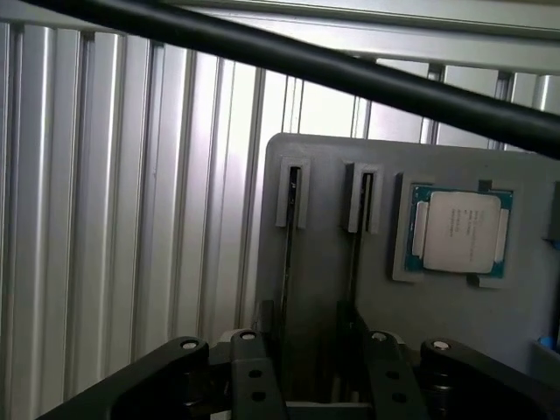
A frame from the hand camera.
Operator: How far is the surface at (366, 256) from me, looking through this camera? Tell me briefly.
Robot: The distance from the camera to the surface at (366, 256) is 19.4 centimetres.
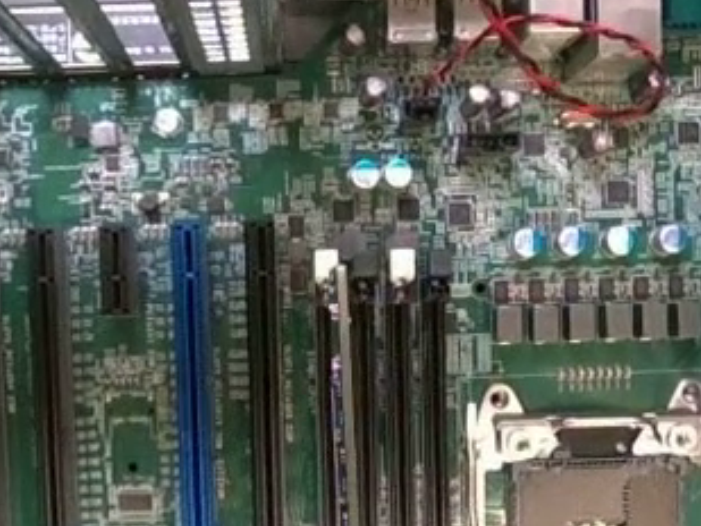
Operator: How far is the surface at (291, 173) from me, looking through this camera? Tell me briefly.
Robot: The distance from the camera to the surface at (291, 173) is 26.3 centimetres.
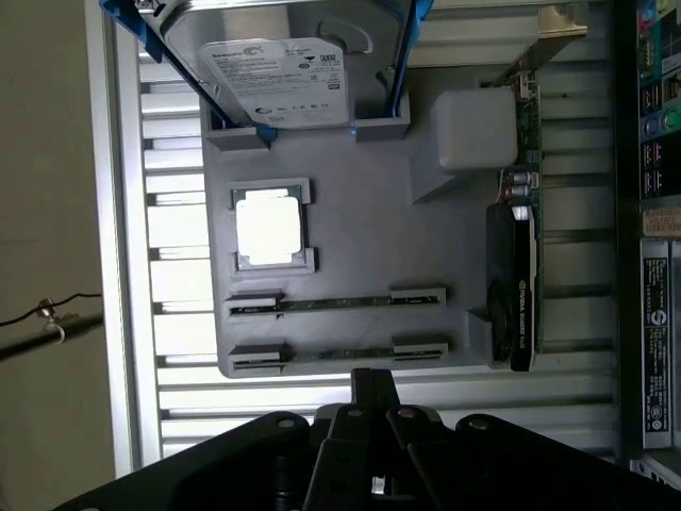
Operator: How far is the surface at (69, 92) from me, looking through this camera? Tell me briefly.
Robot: The distance from the camera to the surface at (69, 92) is 118.9 centimetres.
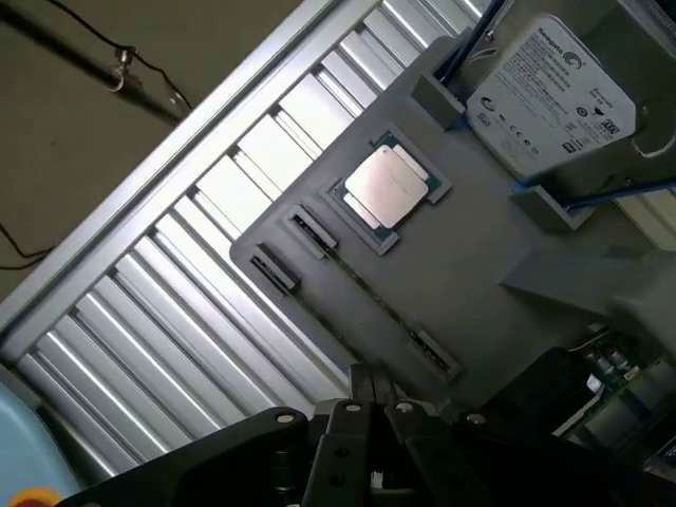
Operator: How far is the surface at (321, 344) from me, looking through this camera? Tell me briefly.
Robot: The distance from the camera to the surface at (321, 344) is 28.0 centimetres.
